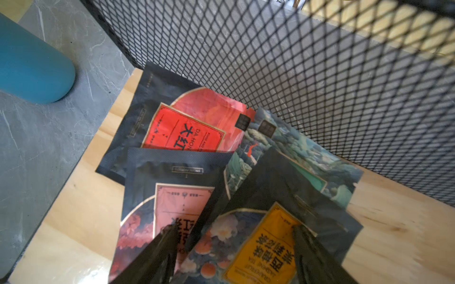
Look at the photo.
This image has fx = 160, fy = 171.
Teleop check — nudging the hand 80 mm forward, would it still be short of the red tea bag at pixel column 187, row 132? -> No.
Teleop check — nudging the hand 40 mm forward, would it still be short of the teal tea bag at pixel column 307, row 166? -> No.
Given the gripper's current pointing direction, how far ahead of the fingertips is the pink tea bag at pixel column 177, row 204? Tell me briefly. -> About 6 mm along the axis.
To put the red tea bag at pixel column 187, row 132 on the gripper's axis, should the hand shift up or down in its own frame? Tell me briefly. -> The gripper should go up.
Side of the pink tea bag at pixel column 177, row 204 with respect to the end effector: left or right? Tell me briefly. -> Going by the photo, left.
